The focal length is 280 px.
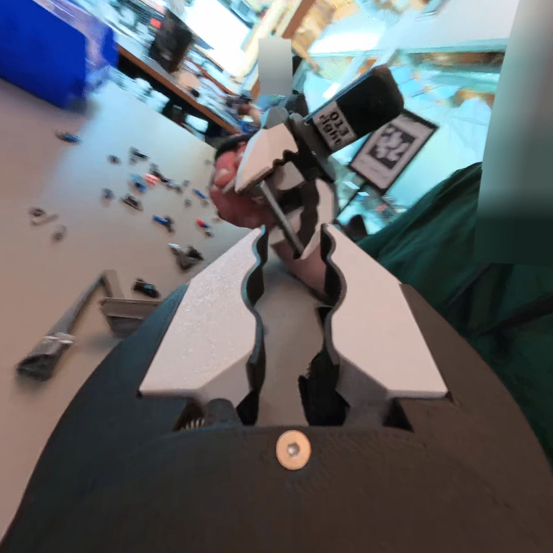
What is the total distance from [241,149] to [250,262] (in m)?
0.149

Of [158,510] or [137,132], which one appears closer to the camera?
[158,510]

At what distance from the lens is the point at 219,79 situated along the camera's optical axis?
2.512 meters

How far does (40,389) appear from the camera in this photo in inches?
6.40

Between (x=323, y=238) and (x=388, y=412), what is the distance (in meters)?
0.075

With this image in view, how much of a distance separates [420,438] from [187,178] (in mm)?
500

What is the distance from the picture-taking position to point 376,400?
6.4 cm

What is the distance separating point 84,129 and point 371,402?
1.593 ft

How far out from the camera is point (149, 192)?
14.56 inches

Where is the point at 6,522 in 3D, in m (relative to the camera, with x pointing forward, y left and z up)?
(0.127, 0.107, -0.097)

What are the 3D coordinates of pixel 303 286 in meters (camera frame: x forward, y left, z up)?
(0.443, -0.046, -0.014)

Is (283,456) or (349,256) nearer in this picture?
(283,456)

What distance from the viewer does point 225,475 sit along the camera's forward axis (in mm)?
49

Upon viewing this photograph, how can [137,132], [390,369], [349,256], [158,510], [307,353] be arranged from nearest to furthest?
[158,510], [390,369], [349,256], [307,353], [137,132]

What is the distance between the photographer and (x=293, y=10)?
3.111m

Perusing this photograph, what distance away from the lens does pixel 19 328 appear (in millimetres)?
176

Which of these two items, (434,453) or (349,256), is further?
(349,256)

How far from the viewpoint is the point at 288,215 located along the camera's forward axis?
0.241 m

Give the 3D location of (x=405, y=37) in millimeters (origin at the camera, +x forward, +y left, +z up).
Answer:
(3321, -1695, 3133)

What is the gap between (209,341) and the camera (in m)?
0.077

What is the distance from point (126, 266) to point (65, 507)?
232 mm

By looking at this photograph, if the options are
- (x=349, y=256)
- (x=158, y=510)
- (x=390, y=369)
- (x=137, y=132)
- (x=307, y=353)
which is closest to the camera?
(x=158, y=510)

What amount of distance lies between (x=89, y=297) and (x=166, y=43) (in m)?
1.957
